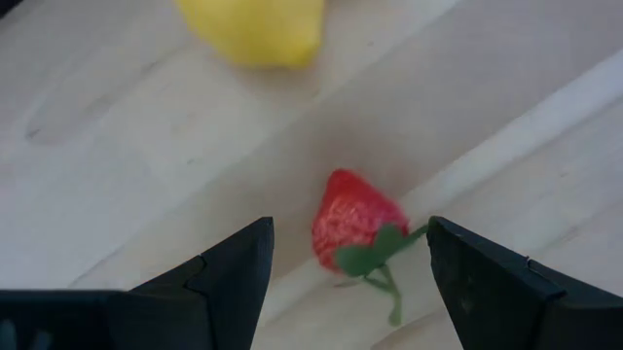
**Question:** To grab the lemon near (x=255, y=28) from the side while staying clear of the strawberry near (x=352, y=226), approach from its right or left side, camera's view?
**Answer:** Left

**Question:** If the frame were rotated by one half-turn, where would the strawberry near (x=352, y=226) sit relative to the lemon near (x=255, y=28), left or right?
**Answer:** Left

**Question:** Suppose the gripper picks items starting from the bottom of the frame and working up. Which of the strawberry near (x=352, y=226) or the lemon near (x=255, y=28) does it pick first?
**Answer:** The strawberry

